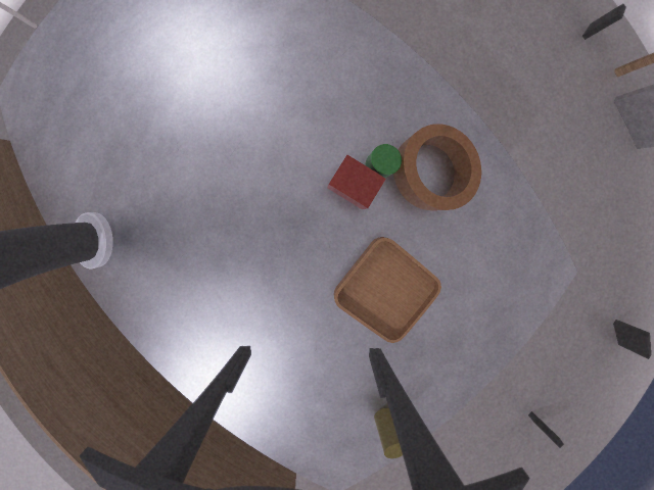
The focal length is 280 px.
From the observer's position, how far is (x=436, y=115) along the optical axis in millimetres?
349

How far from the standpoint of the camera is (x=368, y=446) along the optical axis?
0.400 meters

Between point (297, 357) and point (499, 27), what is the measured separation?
6.754 feet

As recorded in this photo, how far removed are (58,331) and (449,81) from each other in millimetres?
1761

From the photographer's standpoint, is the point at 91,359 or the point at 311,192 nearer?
the point at 311,192

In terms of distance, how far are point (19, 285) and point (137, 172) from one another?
0.392 m

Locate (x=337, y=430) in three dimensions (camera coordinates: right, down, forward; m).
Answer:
(0.018, 0.306, 0.394)

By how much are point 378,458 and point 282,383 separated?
24.7 centimetres

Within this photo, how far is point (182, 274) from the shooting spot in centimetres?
36.0

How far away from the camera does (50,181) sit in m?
0.333

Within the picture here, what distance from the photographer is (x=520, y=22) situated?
45.20 inches

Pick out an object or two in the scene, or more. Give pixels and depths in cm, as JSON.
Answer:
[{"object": "cylinder", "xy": [384, 160], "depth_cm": 31.2}, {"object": "tray", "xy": [387, 290], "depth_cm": 36.8}, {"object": "block", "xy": [356, 183], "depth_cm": 31.1}]

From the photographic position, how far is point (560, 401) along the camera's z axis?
1.447m

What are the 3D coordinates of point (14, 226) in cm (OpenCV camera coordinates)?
(-74.7, -4.5, 36.9)

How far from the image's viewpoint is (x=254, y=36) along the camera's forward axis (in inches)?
12.88

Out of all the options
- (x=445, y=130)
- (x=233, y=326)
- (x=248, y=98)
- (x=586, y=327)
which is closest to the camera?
(x=445, y=130)

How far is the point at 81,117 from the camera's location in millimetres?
325
